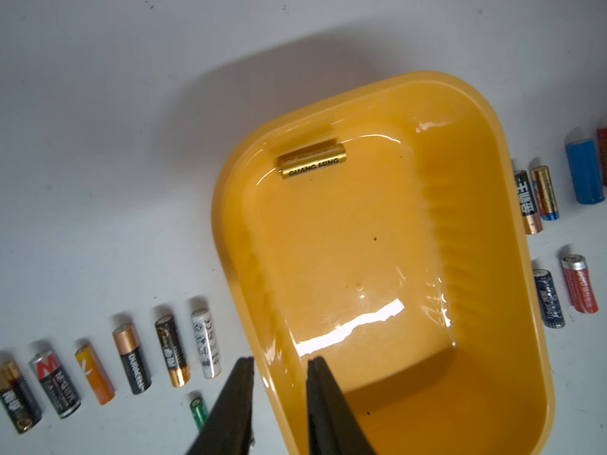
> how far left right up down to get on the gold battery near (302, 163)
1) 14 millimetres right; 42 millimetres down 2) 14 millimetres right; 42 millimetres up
2
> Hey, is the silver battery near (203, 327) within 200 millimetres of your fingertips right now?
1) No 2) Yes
2
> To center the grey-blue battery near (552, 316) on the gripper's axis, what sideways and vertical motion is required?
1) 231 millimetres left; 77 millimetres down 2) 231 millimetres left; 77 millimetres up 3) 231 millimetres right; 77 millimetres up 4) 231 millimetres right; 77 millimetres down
4
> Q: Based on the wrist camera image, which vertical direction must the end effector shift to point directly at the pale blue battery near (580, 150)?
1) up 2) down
1
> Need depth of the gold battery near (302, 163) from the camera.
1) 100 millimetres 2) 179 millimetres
2
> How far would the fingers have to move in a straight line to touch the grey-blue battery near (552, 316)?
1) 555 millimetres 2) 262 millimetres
2
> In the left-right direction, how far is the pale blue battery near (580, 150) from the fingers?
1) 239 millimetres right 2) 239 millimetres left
1
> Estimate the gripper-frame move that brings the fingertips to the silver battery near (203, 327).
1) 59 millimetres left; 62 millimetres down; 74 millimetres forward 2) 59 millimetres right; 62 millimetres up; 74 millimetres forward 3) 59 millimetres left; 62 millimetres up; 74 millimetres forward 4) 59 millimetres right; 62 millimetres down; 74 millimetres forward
1
